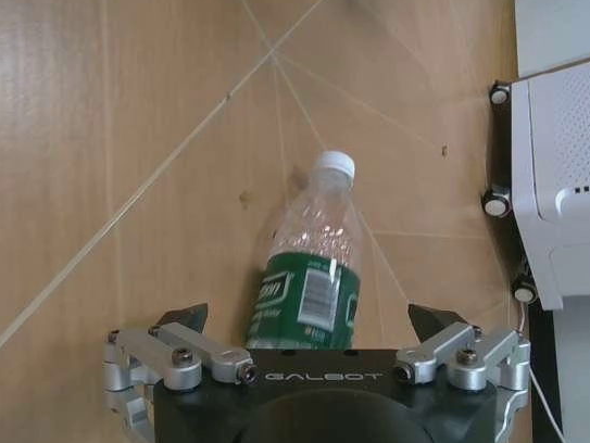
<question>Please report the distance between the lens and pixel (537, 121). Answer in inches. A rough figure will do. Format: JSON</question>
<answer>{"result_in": 40}</answer>
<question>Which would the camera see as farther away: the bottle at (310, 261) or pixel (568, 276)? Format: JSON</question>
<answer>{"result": "pixel (568, 276)"}</answer>
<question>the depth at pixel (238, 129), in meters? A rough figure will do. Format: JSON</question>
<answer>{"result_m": 0.29}</answer>
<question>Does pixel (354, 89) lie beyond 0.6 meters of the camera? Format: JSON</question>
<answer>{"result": false}</answer>
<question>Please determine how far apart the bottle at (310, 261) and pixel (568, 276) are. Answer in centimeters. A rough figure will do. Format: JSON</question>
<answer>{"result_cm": 87}</answer>
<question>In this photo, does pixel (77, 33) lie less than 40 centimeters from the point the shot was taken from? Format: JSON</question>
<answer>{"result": true}</answer>
